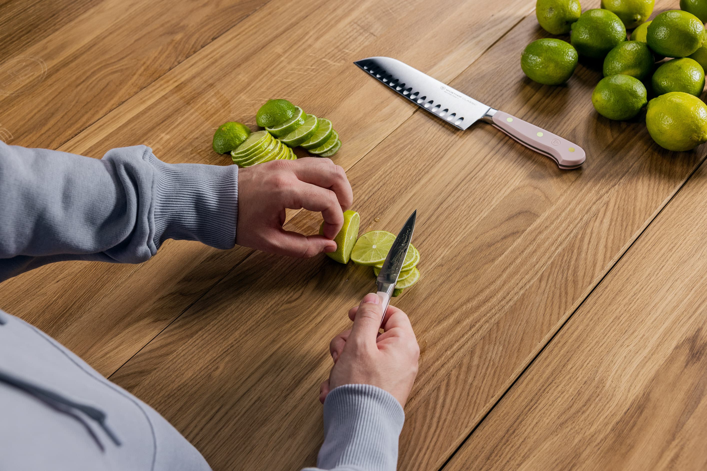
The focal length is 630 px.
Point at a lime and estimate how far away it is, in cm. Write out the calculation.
Pixel: (549, 61)
Opposite edges: (520, 61), (577, 60)
Span in pixels = sqrt((577 - 520)**2 + (61 - 60)**2) = 57 px
True span ~ 6.2 cm
Depth = focal length * true span / span in pixels = 630 * 6.2 / 57 = 68.5 cm
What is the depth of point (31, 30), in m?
0.798
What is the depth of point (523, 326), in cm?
57.0
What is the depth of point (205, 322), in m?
0.584
